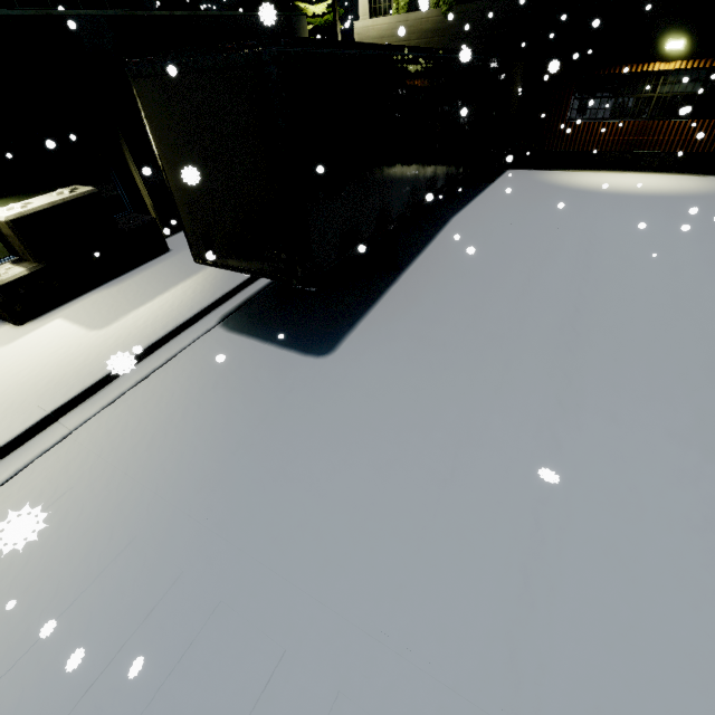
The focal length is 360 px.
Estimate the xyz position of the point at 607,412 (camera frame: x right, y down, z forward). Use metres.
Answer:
(3.42, 0.76, 4.90)

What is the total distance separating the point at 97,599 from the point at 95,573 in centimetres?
30

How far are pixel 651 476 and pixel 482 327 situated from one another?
329 centimetres

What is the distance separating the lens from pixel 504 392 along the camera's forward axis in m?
5.34

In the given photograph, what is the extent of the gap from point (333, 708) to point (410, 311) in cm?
586

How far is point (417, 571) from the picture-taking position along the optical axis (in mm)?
3637

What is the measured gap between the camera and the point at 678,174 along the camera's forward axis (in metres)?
13.9

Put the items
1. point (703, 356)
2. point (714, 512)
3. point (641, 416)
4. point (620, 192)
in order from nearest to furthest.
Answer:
point (714, 512) → point (641, 416) → point (703, 356) → point (620, 192)

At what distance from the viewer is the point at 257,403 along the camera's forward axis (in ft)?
18.4

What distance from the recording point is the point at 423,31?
14891 mm

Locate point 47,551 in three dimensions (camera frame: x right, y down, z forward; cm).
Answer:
(-360, 225, 415)

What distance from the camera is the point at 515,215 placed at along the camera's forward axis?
35.0 feet

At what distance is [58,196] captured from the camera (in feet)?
25.8

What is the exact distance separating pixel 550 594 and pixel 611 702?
76 centimetres

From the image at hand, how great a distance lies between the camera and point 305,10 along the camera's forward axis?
15.4 meters

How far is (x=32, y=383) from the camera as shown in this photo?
612 centimetres

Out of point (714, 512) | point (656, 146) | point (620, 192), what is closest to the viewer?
point (714, 512)

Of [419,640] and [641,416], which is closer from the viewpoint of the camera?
[419,640]

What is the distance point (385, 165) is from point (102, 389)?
20.8 feet

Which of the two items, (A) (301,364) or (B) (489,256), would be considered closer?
(A) (301,364)

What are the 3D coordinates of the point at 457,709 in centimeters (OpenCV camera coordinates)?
(80, 282, 287)

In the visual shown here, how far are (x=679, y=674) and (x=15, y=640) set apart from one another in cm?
602
